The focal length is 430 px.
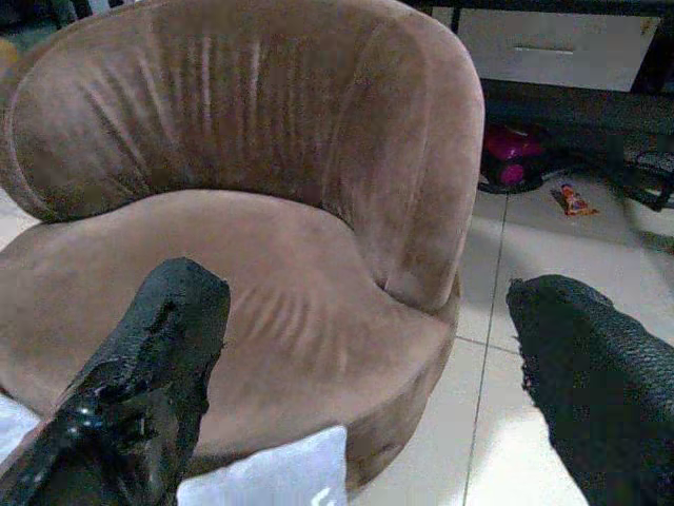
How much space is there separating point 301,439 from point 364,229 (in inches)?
12.46

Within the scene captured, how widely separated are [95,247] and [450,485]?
0.757m

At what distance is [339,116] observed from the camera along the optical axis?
0.727 meters

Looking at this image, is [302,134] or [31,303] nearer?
[31,303]

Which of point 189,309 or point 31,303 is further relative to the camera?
point 31,303

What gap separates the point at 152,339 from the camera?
2.67 inches

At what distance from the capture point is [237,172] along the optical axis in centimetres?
86.2

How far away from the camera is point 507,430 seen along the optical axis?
0.871m

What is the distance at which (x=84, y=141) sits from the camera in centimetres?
78.3

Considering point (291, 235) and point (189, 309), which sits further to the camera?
point (291, 235)

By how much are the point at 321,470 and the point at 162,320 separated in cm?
43.4

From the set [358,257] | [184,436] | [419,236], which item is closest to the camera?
[184,436]

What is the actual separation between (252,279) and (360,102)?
0.327 metres

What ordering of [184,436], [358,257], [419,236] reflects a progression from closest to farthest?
1. [184,436]
2. [419,236]
3. [358,257]

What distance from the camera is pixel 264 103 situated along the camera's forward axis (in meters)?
0.789

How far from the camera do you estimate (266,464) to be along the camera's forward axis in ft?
1.493

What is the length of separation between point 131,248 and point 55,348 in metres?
0.191

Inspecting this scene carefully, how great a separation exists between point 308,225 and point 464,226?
325mm

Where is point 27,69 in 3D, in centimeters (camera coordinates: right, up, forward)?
(-53.9, 31.9, 74.4)

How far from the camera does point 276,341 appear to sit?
0.556 m

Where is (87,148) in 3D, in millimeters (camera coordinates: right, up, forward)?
(-461, 192, 789)

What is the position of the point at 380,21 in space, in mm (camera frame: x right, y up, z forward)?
(71, 372, 687)

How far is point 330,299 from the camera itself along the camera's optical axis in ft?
2.037
